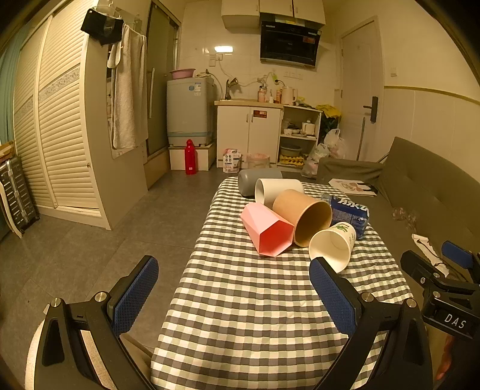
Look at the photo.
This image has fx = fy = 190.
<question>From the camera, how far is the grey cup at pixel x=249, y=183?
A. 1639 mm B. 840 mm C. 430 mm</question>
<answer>C.</answer>
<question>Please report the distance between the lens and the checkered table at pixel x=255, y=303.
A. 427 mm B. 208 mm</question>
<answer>B.</answer>
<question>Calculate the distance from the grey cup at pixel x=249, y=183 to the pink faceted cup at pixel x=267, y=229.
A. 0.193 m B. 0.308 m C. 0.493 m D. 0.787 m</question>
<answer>A.</answer>
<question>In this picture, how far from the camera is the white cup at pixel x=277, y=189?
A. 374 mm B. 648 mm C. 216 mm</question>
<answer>A.</answer>
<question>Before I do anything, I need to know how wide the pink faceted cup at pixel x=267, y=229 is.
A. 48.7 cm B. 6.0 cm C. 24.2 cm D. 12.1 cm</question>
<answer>B.</answer>
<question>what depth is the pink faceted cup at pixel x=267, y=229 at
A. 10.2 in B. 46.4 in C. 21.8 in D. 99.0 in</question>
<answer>A.</answer>
